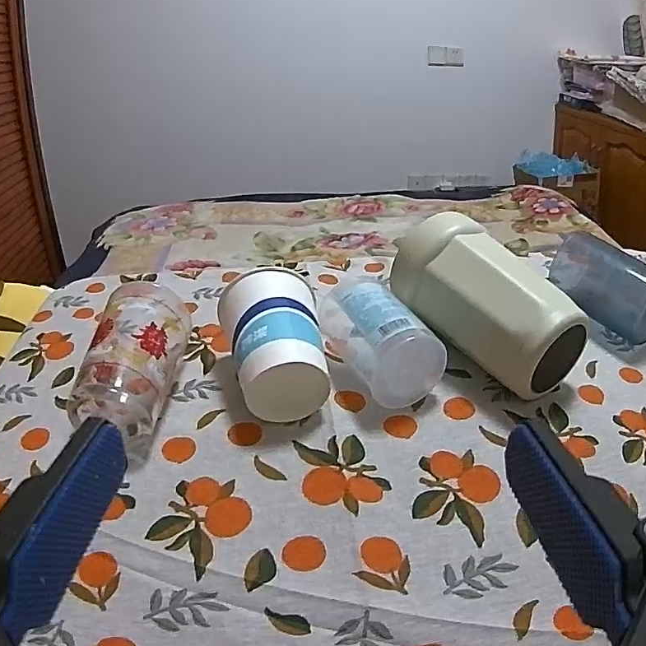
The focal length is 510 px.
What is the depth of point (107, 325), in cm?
29.9
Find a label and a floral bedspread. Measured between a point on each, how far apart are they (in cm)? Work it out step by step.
Label: pixel (272, 326), depth ≈ 29.9 cm
Floral bedspread: pixel (528, 218), depth ≈ 134.8 cm
Offset in the image plane ≈ 66.5 cm
Depth offset = 134.8 − 29.9 = 104.9 cm
Total distance = √(offset in the image plane² + depth offset²) = √(66.5² + 104.9²) = 124.2 cm
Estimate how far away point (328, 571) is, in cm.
20.8
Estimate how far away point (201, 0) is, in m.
1.852
